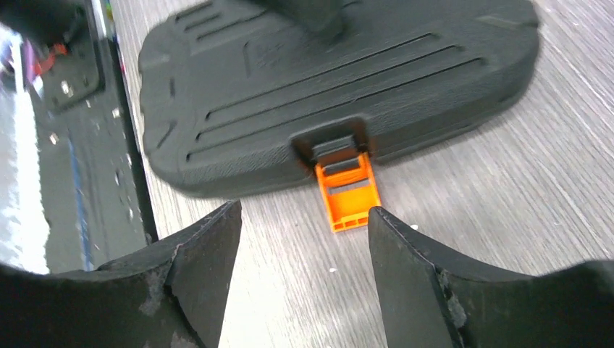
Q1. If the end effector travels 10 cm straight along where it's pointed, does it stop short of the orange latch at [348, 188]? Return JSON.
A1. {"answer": false}

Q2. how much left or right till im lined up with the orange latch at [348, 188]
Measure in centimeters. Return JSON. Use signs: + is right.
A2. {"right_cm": 2.9}

